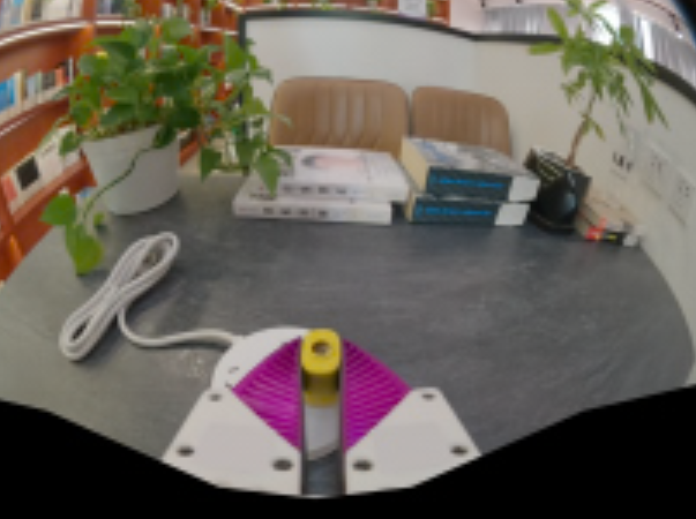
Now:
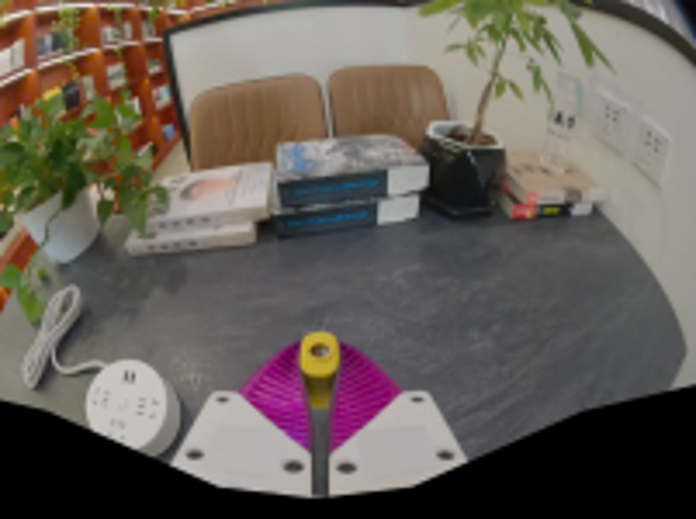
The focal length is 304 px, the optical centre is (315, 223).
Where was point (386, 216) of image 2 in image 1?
[502, 218]
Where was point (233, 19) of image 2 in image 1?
[313, 18]
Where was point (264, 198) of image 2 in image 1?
[403, 182]
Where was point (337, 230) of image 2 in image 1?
[463, 224]
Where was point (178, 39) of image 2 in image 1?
[253, 26]
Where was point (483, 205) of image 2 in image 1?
[569, 224]
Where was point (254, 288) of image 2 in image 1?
[404, 265]
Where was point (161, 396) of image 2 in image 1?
hidden
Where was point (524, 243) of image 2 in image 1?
[597, 258]
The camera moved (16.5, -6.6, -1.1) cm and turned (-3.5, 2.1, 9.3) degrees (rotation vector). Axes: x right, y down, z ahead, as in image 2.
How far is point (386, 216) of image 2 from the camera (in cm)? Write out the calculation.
Match in image 1: (502, 218)
Lens distortion: too large to triangulate
Depth ≈ 41.9 cm
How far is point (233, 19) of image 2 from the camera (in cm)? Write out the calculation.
Match in image 1: (313, 18)
Lens distortion: too large to triangulate
Depth ≈ 110.5 cm
